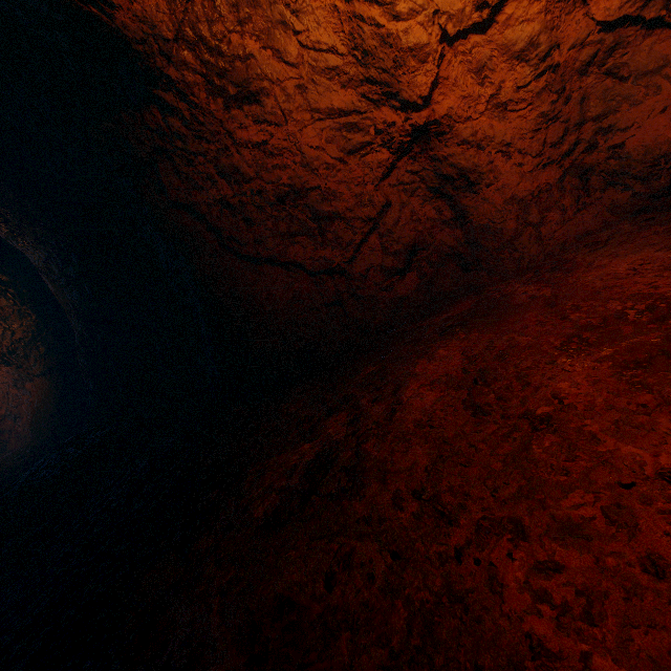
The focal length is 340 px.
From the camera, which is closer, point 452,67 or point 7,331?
point 452,67

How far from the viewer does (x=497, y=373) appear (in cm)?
217

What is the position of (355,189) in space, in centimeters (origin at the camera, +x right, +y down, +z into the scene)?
(24, -171, 393)

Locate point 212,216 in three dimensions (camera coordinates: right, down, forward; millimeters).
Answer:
(-1512, -1460, 4117)

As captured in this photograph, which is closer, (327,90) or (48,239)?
(327,90)

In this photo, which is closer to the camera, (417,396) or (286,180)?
(417,396)

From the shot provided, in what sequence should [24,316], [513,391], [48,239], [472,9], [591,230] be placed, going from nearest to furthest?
[513,391] < [472,9] < [591,230] < [48,239] < [24,316]

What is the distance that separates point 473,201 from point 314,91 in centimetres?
203

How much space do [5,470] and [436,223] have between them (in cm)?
724

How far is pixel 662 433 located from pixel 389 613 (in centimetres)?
132

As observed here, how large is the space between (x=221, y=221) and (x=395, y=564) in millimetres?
3961

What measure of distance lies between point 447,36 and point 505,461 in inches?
140

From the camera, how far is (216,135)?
3.73 metres

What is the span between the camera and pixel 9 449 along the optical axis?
278 inches

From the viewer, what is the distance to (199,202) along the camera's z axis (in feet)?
13.5

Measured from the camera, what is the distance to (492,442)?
5.69 ft

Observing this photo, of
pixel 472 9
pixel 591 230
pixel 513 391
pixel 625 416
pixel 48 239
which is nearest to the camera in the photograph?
pixel 625 416

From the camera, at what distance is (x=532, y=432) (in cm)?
169

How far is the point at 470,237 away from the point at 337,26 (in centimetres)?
243

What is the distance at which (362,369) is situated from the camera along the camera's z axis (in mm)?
3170

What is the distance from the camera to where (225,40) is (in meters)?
3.19

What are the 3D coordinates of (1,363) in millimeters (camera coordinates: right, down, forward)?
(-6392, 532, 6422)

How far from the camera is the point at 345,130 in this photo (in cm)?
368
